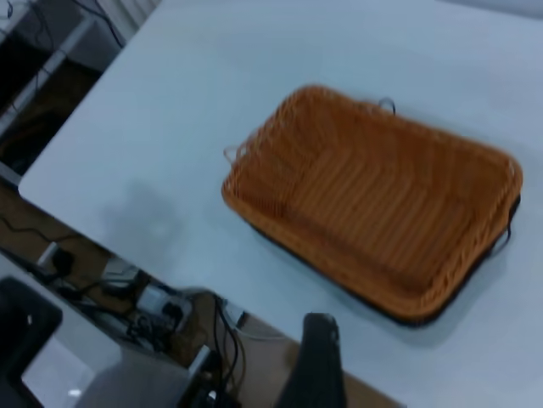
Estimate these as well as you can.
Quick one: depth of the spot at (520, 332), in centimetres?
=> 56.4 centimetres
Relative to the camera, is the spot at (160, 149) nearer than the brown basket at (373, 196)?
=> No
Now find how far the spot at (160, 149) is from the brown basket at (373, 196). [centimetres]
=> 36.5 centimetres
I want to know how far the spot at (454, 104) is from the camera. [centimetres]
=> 70.1 centimetres
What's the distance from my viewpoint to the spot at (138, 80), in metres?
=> 0.912 metres
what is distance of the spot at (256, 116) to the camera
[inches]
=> 31.5 inches
